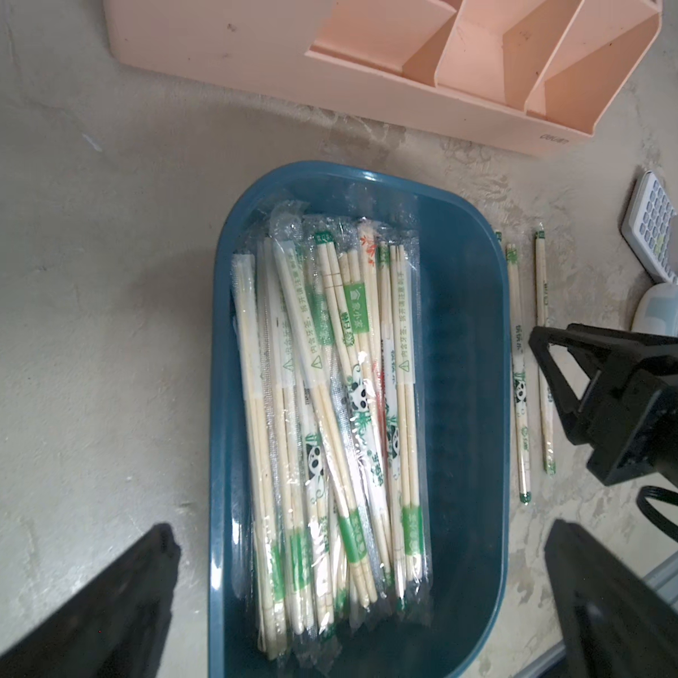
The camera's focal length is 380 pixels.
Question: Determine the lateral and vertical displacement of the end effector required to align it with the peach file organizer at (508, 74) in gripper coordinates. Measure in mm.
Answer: 96 millimeters right; 118 millimeters up

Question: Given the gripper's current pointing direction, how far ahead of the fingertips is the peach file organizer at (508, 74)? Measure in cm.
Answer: 24.6 centimeters

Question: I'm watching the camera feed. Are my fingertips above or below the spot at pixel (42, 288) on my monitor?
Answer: below

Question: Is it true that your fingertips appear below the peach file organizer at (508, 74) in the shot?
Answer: yes

